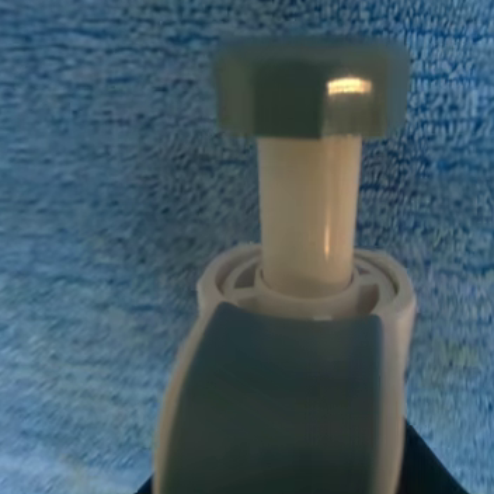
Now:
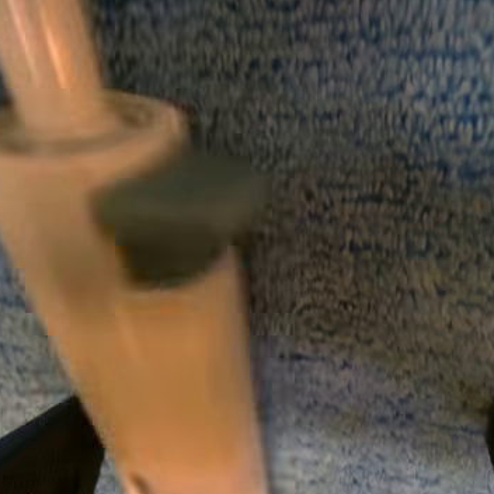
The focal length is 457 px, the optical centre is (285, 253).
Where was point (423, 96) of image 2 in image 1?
[408, 107]
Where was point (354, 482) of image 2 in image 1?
hidden
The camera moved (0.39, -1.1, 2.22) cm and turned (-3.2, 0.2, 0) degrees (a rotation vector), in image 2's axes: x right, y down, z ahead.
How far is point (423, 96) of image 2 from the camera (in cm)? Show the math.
Same point in image 1: (408, 107)
Lens distortion: small
With the camera's turn undone = (408, 107) rotated by (3.2, -0.2, 0) degrees = (409, 78)
Parallax in y = 78 - 96 = -18 px
Pixels from centre = 78 - 253 = -175 px
Depth = (focal length * move down - pixels from centre * move ahead) / parallax = (457 * (-1.1) - (-175) * 2.22) / (-18) = (-502.7 - (-388.5)) / (-18) = -114.2 / (-18) = 6.3 cm
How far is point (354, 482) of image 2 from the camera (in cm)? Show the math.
Same point in image 1: hidden, so can't triangulate
Depth: about 12.1 cm
